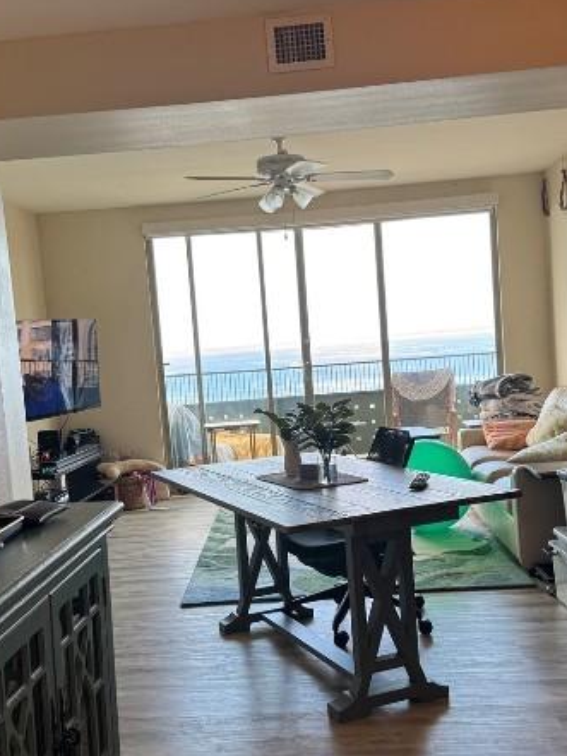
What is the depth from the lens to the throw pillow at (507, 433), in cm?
671.1
